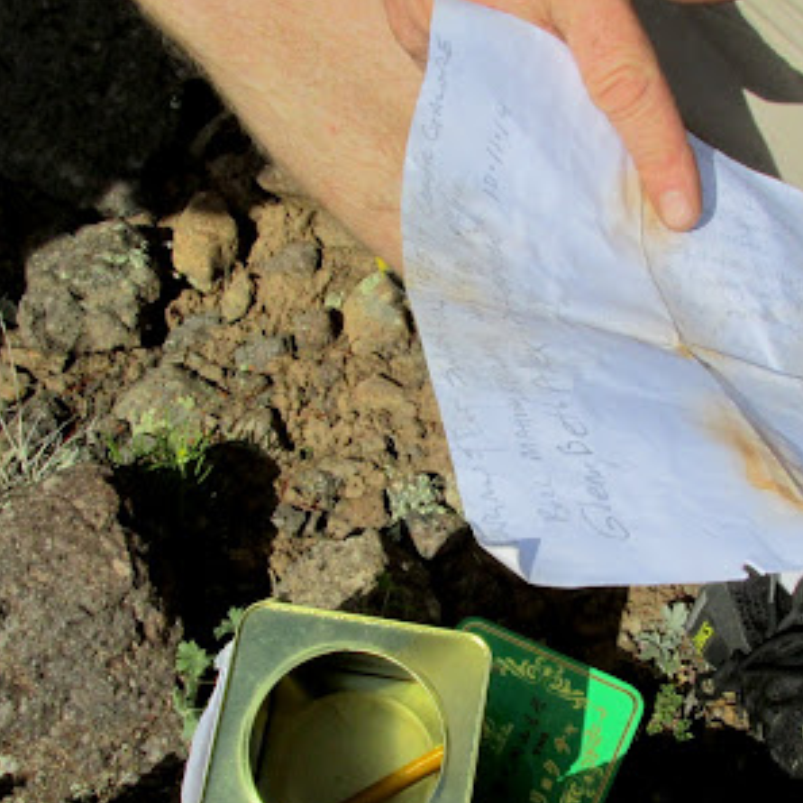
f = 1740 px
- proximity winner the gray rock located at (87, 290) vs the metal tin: the metal tin
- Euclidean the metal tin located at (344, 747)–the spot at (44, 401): 261 mm
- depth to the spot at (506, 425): 434 mm
